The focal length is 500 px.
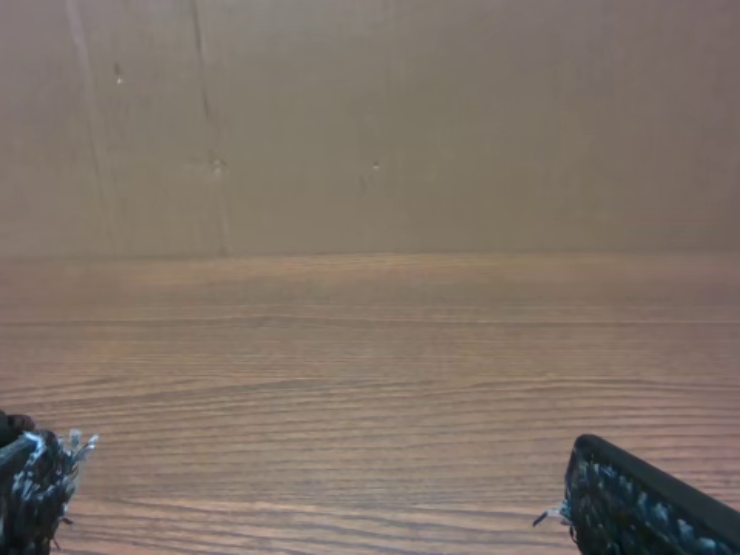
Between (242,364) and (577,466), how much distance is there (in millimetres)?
365

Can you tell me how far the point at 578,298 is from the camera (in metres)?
0.533

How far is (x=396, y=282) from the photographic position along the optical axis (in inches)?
22.31

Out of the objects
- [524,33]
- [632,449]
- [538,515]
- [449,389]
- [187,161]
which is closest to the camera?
[538,515]

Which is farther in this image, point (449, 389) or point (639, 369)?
point (639, 369)

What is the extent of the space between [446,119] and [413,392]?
32.6 cm

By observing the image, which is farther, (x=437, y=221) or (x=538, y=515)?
(x=437, y=221)

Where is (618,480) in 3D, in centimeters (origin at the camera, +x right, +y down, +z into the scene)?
(3.9, 3.2, 8.2)

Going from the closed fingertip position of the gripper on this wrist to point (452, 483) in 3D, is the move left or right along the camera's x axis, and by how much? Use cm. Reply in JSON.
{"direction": "right", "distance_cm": 6.0}

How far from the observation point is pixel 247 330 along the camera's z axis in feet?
1.559

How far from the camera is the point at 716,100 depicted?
57.6 cm

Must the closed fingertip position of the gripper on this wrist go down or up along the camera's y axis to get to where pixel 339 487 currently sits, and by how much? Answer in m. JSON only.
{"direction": "down", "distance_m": 0.098}

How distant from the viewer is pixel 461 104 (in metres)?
0.568

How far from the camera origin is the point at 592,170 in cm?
60.6

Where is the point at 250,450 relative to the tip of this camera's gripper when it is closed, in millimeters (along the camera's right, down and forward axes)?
(-74, 85, 244)

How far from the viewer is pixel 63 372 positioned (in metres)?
0.415

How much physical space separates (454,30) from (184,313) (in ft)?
1.350

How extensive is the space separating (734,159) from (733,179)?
0.079 ft

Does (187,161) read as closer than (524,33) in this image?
No

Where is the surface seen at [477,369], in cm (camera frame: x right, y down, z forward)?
(8.8, 7.6, 42.6)

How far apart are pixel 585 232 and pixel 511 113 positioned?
0.179m

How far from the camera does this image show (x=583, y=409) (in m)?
0.383

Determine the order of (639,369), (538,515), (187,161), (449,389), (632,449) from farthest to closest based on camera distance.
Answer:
(187,161), (639,369), (449,389), (632,449), (538,515)

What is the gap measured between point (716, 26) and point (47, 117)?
0.740m

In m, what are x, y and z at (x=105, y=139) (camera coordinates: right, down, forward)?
(-0.317, -0.166, 0.571)

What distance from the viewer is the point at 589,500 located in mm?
91

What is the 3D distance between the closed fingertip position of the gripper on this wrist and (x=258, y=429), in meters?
0.283
